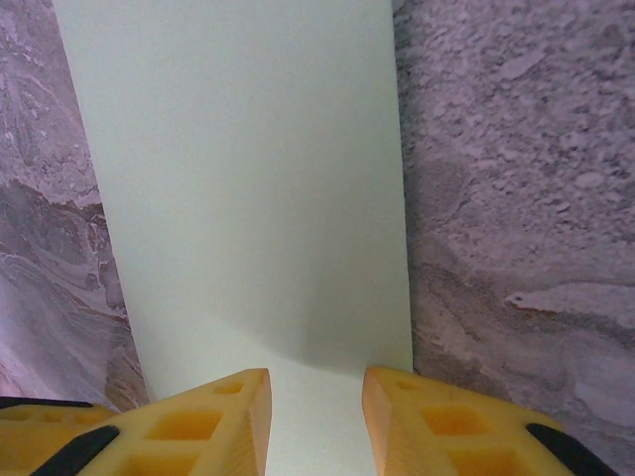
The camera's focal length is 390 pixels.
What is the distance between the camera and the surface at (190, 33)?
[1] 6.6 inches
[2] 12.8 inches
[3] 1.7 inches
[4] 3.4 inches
4
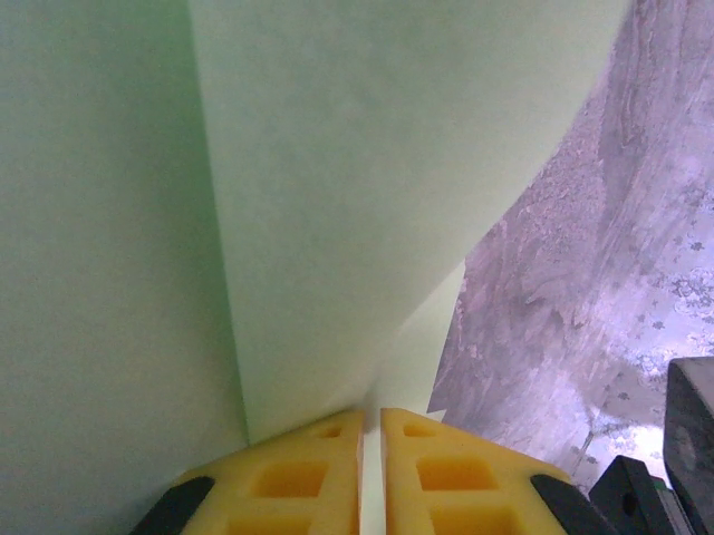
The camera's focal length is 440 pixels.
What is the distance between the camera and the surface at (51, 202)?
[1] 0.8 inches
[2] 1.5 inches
2
